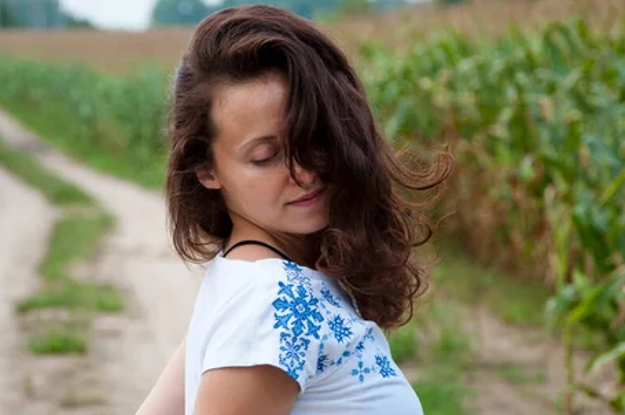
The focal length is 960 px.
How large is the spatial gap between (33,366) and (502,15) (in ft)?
16.5

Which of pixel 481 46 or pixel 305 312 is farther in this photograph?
pixel 481 46

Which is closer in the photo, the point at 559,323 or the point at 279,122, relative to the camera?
the point at 279,122

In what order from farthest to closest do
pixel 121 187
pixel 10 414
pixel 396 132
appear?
pixel 121 187
pixel 396 132
pixel 10 414

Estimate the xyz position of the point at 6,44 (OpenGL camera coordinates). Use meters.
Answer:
(-13.09, 6.95, -40.49)

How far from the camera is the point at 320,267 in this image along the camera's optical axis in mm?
1395

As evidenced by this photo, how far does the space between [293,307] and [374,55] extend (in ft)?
28.6

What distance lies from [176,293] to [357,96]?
5.48 m

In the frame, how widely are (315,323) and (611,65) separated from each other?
4033 millimetres

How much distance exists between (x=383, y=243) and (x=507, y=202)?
5.21 m

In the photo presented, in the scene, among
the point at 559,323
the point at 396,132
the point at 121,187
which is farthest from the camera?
the point at 121,187

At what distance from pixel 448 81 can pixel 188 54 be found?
247 inches

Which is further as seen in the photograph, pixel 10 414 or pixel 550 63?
pixel 550 63

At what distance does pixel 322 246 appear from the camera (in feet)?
4.61

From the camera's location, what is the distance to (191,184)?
1.54m

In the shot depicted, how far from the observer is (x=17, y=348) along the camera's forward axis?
210 inches

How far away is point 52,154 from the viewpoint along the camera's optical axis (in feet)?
52.3

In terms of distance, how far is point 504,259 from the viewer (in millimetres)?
7067

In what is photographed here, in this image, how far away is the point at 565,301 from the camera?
3881 mm

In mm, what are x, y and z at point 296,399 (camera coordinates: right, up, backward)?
(-22, -254, -1274)

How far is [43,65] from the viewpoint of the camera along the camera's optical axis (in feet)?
84.9

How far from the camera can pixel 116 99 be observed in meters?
16.4

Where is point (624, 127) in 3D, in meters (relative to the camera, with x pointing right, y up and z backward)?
(1.47, 0.38, -4.52)
